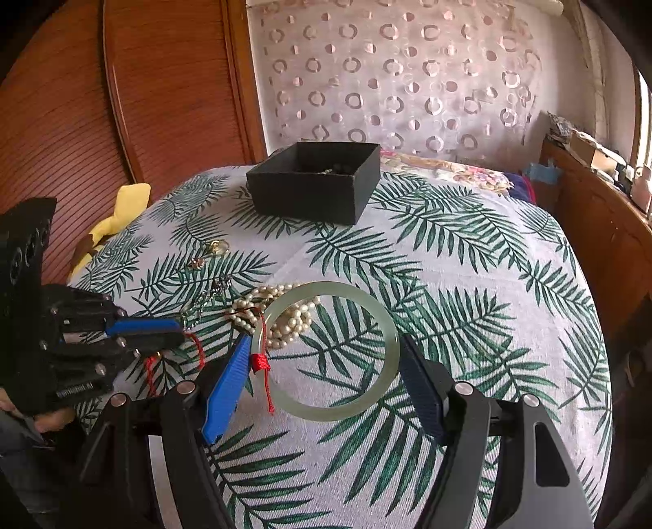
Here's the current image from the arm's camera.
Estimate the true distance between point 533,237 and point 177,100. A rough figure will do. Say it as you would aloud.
one thousand two hundred forty-one millimetres
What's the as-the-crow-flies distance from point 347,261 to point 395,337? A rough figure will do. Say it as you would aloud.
one hundred thirteen millimetres
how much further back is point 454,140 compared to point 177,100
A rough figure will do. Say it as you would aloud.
eight hundred thirty millimetres
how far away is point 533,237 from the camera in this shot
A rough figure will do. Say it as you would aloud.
two hundred nineteen millimetres
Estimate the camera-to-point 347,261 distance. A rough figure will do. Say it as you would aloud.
two hundred sixteen millimetres
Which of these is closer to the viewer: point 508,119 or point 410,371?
point 410,371
